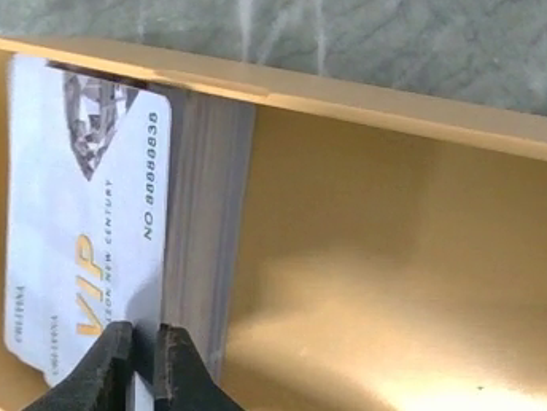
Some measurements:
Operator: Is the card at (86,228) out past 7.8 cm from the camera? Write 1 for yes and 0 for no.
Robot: 1
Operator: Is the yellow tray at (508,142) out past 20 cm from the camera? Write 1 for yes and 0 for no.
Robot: 0
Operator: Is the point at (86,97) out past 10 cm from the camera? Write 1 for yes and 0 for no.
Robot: 1
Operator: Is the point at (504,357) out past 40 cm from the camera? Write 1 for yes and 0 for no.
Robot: 0
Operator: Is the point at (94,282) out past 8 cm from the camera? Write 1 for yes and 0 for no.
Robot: 1
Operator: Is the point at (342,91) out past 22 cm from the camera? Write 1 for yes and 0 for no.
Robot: 0
